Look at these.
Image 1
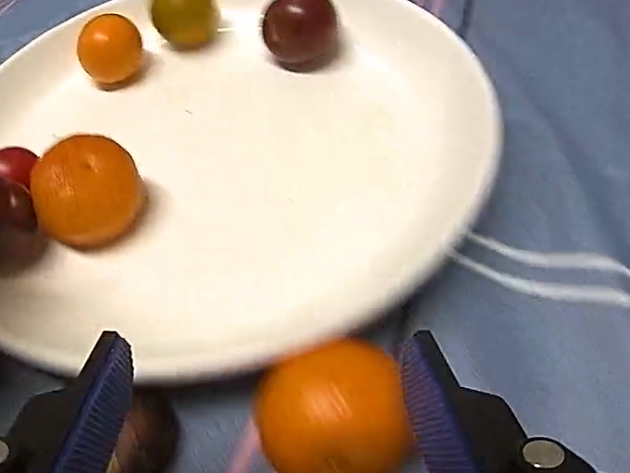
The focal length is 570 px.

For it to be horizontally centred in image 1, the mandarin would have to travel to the right.
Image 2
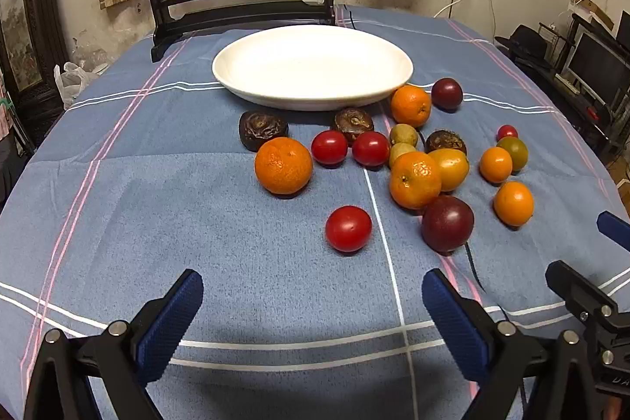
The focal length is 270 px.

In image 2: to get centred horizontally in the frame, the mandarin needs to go left.
